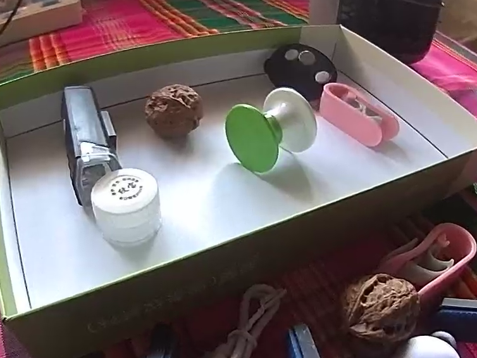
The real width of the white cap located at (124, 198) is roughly 1.0 inches.
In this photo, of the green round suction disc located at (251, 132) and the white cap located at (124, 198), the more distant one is the green round suction disc.
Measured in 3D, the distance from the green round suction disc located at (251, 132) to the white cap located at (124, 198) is 2.5 inches.
